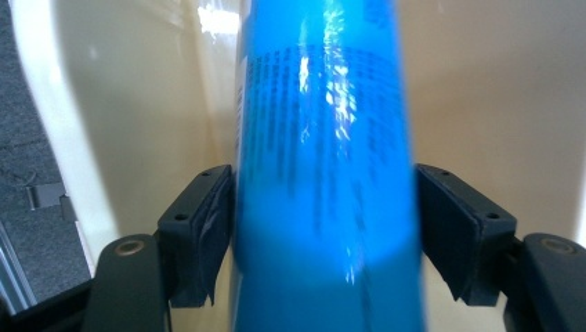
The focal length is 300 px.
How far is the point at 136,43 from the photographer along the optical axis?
0.12 meters

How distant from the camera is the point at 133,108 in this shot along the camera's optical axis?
0.358 ft

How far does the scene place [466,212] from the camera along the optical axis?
0.237 ft

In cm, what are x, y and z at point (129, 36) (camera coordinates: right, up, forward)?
(-6.1, 4.9, 11.2)

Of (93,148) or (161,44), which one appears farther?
(161,44)

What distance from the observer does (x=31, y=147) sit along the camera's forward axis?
0.80 m

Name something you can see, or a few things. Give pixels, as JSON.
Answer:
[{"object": "blue bottle", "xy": [325, 166]}]

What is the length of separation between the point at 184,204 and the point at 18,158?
102.1 cm

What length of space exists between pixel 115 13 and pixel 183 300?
9.8cm

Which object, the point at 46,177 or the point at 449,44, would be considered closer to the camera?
the point at 449,44

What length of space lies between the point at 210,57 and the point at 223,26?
0.074 ft

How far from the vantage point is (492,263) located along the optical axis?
7.1 centimetres

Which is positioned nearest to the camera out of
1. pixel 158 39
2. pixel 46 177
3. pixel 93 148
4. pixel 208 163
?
pixel 93 148

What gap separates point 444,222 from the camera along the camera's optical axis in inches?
3.19

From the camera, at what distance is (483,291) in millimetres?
73

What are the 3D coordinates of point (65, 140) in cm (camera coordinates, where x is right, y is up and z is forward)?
(-6.0, 0.7, 7.9)

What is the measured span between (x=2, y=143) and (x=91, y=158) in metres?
1.00

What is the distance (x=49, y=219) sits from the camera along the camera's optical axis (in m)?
0.87
